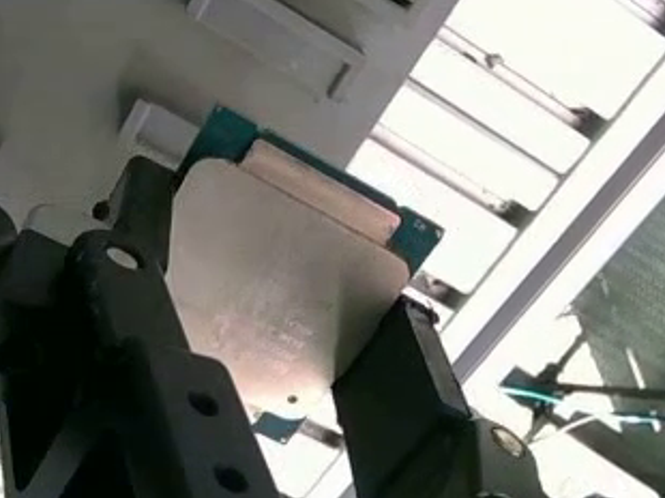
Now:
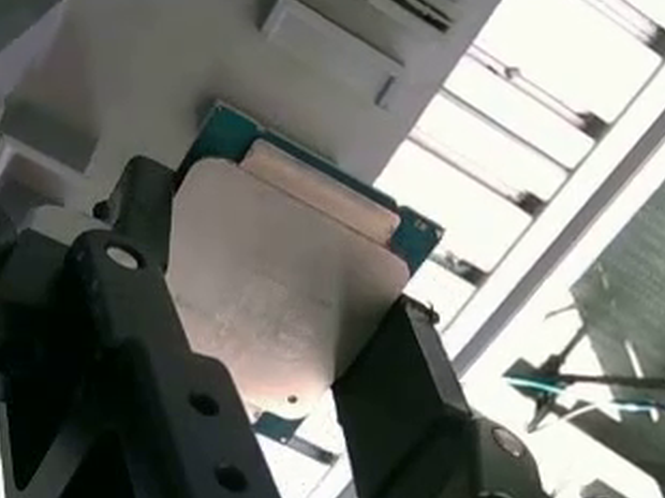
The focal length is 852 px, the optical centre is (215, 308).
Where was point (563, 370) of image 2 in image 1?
[561, 379]
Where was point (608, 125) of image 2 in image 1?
[606, 122]
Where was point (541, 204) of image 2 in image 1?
[529, 214]
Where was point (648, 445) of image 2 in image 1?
[650, 457]
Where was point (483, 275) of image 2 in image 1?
[461, 298]
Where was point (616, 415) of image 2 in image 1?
[617, 426]
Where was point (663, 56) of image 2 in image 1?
out of view
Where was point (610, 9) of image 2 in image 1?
out of view
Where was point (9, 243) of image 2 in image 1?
on the gripper
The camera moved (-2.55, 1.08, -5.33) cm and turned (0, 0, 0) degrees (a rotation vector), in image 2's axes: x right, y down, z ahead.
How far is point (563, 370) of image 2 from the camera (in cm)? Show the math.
Match in image 1: (561, 379)
Lens distortion: small
Corrected for the turn = (561, 379) rotated by (0, 0, 0) degrees = (561, 379)
Shift in y = 379 - 370 = 9 px, too small to triangulate
Depth ≈ 134.6 cm
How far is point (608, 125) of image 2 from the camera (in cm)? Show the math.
Match in image 1: (606, 122)
Lens distortion: small
Corrected for the turn = (606, 122) rotated by (0, 0, 0) degrees = (606, 122)
Shift in y = 122 - 125 = -3 px, too small to triangulate
Depth ≈ 34.8 cm
